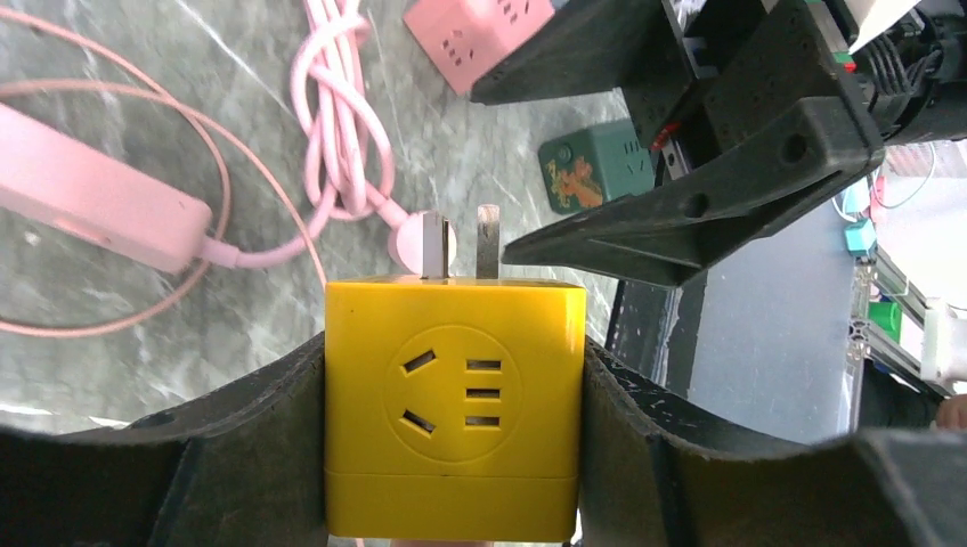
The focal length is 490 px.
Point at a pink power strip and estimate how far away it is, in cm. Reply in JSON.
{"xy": [72, 188], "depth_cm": 17.9}
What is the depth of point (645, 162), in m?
0.354
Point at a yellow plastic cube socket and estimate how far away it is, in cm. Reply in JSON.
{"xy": [454, 352], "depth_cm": 10.6}
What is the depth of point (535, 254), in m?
0.198
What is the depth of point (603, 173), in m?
0.330
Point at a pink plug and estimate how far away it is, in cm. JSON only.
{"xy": [468, 31], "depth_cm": 28.3}
